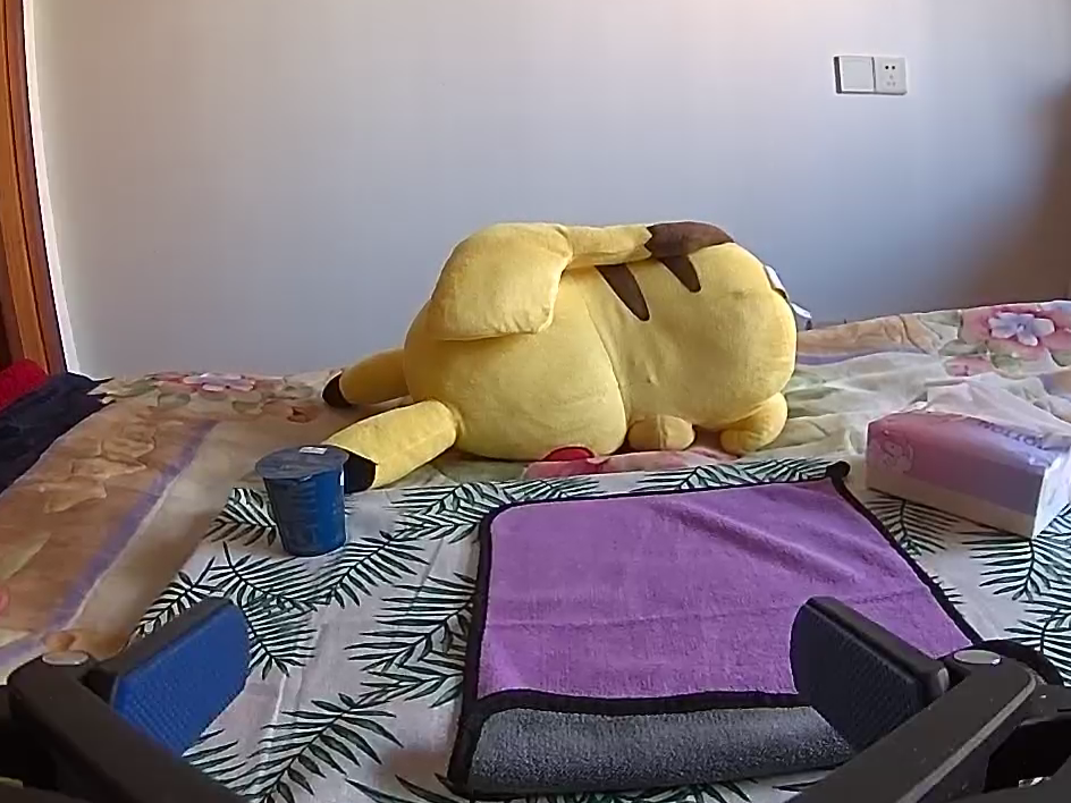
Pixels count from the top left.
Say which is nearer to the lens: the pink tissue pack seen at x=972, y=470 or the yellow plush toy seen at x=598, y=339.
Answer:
the pink tissue pack
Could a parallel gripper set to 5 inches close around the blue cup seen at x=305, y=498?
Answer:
yes
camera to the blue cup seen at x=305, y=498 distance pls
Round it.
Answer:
23 inches
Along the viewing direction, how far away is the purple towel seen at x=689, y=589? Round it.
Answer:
20 inches
